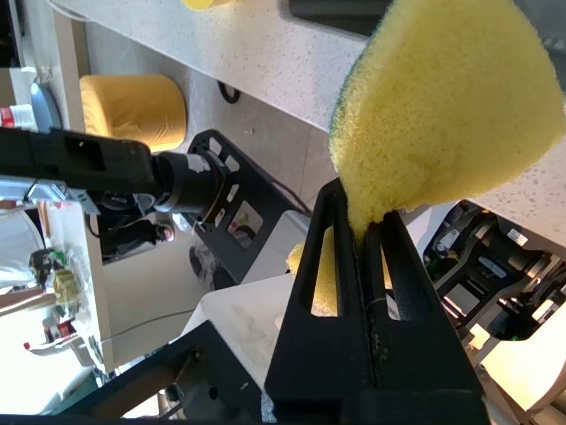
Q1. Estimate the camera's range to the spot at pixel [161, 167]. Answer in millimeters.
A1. 573 mm

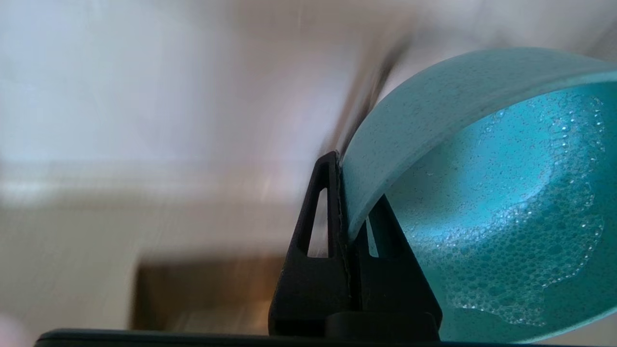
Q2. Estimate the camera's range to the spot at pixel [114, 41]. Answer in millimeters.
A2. 313 mm

